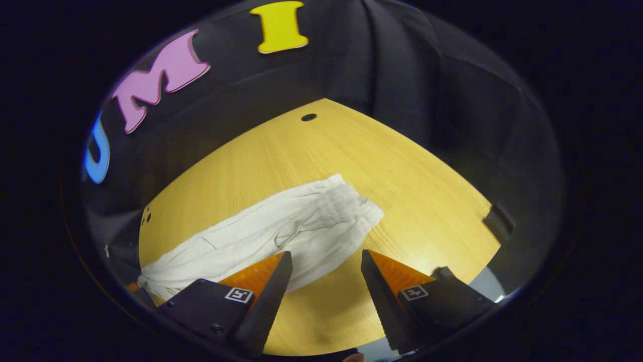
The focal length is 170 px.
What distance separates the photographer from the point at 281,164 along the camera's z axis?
0.380 m

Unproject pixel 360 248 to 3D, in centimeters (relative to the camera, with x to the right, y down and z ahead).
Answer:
(5.5, 10.4, 21.1)

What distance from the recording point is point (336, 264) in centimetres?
20.1

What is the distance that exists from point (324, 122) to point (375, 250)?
1.456 feet

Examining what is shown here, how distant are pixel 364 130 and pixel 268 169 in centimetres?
28.5

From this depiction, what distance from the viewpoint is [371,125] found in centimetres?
42.3

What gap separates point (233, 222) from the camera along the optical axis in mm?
287

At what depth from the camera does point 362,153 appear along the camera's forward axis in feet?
1.155

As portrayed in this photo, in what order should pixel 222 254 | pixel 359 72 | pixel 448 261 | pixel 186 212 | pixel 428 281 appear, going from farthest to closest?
pixel 359 72
pixel 186 212
pixel 222 254
pixel 448 261
pixel 428 281

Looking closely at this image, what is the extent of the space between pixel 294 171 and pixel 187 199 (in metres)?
0.379

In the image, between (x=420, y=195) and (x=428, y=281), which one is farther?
(x=420, y=195)

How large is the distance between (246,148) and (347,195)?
39.4 centimetres

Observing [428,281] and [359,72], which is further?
[359,72]

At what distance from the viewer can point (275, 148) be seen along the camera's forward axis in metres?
0.439

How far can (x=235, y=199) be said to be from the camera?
332 mm

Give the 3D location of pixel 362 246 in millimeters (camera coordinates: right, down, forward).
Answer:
(58, 101, 213)

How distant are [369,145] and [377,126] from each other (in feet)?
0.338

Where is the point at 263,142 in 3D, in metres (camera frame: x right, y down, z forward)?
(-0.189, -0.155, 0.477)

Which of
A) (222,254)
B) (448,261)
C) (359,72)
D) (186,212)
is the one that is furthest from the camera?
(359,72)

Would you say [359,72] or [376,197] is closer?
[376,197]

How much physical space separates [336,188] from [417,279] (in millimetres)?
223

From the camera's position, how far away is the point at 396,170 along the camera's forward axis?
296mm

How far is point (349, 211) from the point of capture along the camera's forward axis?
0.823ft
